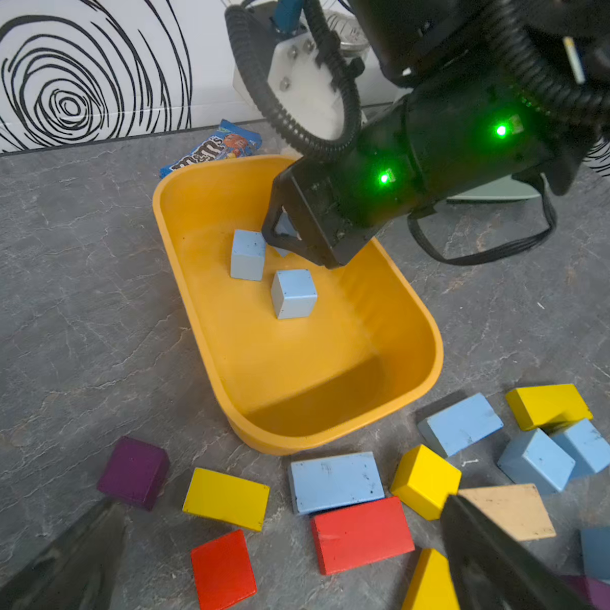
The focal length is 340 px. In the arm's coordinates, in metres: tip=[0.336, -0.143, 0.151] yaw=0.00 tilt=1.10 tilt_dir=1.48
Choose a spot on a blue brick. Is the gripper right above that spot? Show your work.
Blue brick: pixel (334, 479)
Spot straight below the gripper: (244, 537)
Gap right in the image ~ 0.059 m
Gap up in the image ~ 0.032 m
Image right, in the arm's axes = (cos(yaw), sin(yaw)) = (cos(0.00), sin(0.00)) = (1.000, 0.000)
Image up, in the arm's axes = (-sin(yaw), cos(yaw)) = (0.000, 1.000)
Move = gap right * image right + gap up * image up = 0.059 * (1.000, 0.000) + 0.032 * (0.000, 1.000) = (0.059, 0.032) m
Goal = tip + move = (0.336, -0.143) + (0.059, 0.032) = (0.395, -0.111) m
Distance to move = sqrt(0.059**2 + 0.032**2) = 0.067 m
Lined up (within 0.02 m)? 0.067 >= 0.02, so no
